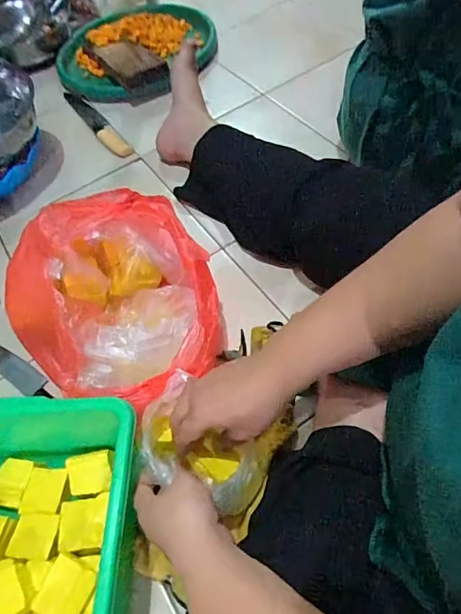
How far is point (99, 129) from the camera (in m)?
0.89
